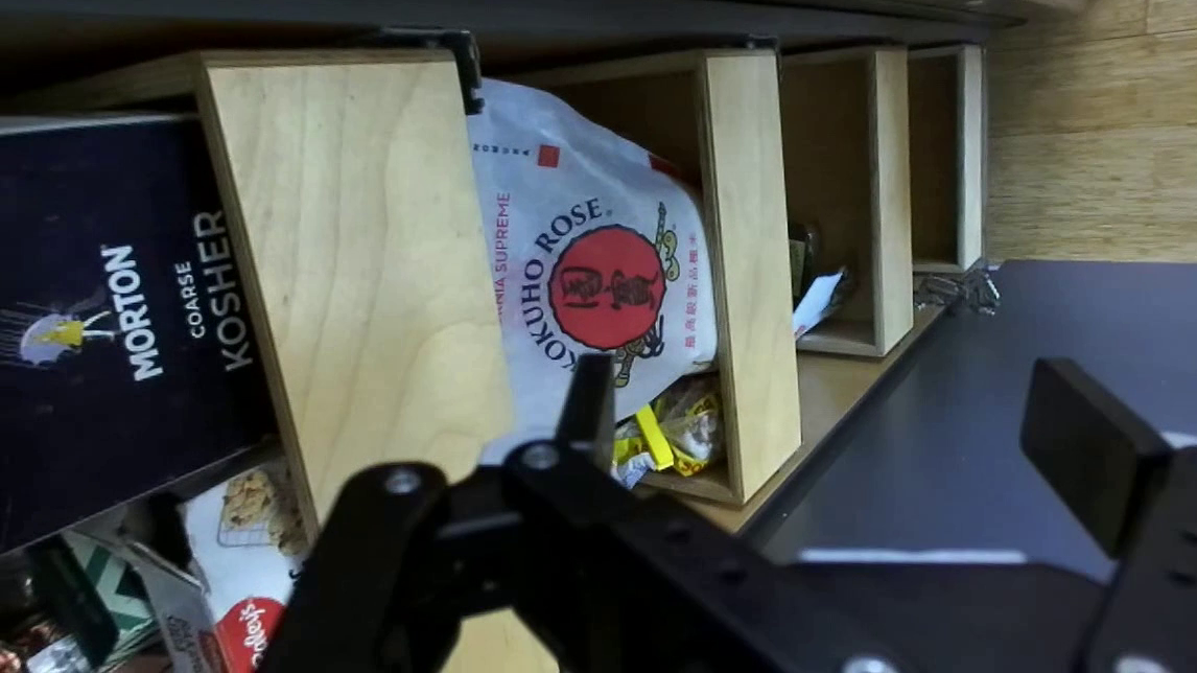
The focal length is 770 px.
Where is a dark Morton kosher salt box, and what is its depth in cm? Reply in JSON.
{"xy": [114, 318], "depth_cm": 26.0}
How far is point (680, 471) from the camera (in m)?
0.583
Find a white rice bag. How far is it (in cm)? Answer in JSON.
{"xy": [585, 265], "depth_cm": 46.9}
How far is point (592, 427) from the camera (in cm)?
12.8
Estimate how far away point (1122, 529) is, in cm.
12.7
